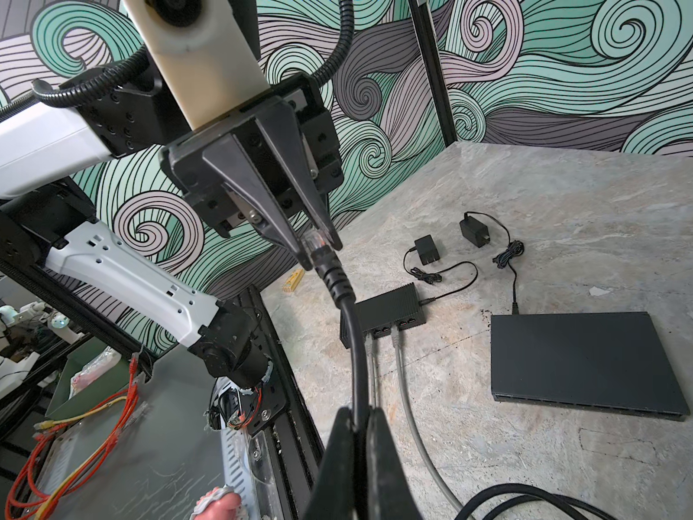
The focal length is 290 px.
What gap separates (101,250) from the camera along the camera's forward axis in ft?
1.254

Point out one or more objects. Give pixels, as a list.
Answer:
- black cable (360, 366)

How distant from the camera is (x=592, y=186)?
498 mm

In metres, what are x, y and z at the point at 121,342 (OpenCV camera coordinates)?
(-0.516, 0.177, 0.699)

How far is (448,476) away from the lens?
309mm

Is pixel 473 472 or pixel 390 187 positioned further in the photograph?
pixel 390 187

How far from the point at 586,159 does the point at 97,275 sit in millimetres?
831

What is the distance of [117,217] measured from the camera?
0.638m

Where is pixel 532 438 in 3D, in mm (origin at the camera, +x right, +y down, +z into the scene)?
(194, 174, 297)

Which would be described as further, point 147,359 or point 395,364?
point 147,359

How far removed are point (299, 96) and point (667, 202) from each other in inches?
21.88

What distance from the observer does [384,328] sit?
1.551 ft

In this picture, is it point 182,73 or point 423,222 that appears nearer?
point 182,73

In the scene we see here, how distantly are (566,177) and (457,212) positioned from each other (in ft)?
0.681

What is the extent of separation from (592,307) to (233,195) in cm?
43.2

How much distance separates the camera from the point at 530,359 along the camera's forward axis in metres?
0.328

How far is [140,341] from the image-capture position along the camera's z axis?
732mm

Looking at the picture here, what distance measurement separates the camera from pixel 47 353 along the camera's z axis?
1095 mm
